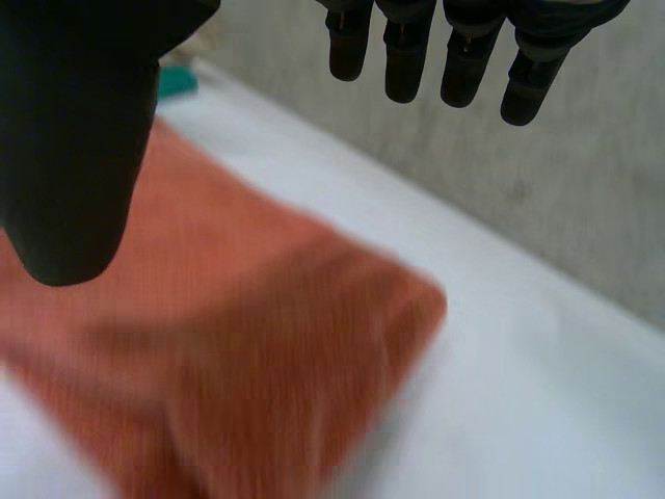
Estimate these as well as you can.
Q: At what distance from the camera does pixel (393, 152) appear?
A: 0.677 meters
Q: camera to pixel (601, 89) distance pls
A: 0.518 meters
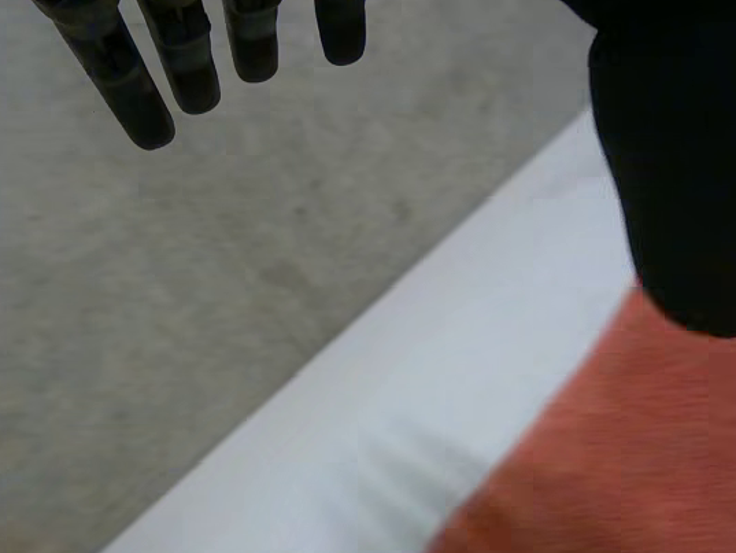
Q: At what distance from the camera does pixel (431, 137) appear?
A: 0.728 meters
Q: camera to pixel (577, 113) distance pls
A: 0.838 meters
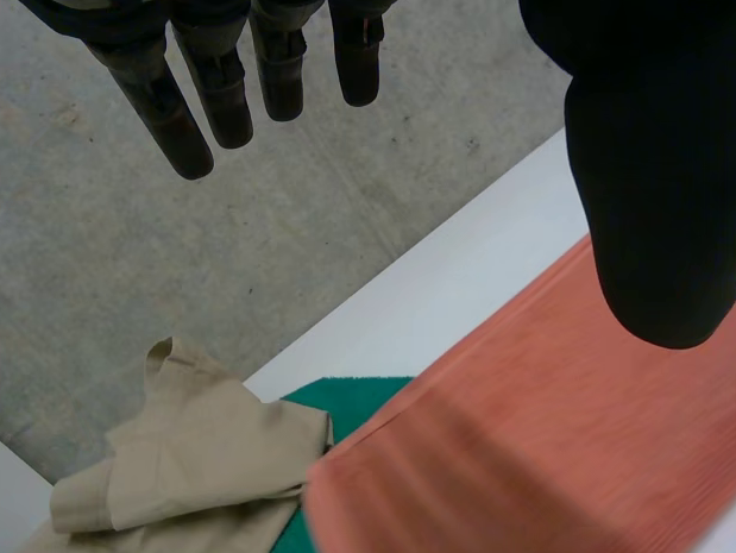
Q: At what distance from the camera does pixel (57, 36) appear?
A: 0.555 meters
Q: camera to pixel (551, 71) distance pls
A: 0.787 meters
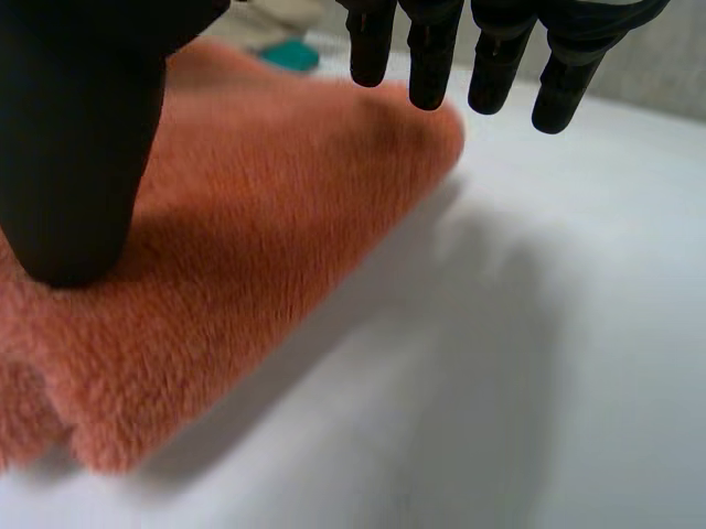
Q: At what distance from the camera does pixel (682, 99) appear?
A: 0.463 meters
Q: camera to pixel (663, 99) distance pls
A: 0.473 meters
